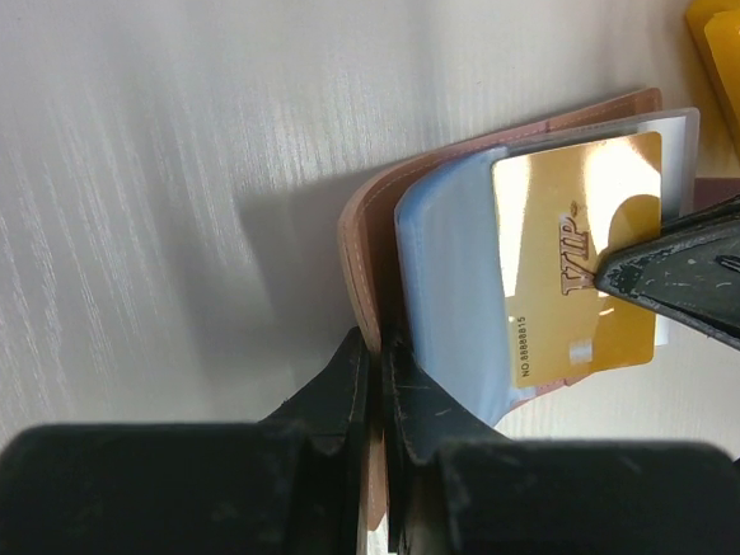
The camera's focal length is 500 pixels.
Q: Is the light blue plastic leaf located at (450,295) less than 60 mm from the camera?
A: no
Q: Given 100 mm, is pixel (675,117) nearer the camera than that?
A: no
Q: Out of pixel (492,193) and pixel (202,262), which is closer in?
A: pixel (202,262)
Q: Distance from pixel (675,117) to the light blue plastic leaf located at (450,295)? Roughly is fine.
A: ~94 mm
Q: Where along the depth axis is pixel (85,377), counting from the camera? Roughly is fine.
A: ~115 mm
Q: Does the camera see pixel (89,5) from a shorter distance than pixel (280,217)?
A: yes
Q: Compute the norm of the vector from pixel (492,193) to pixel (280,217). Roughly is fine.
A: ~65 mm
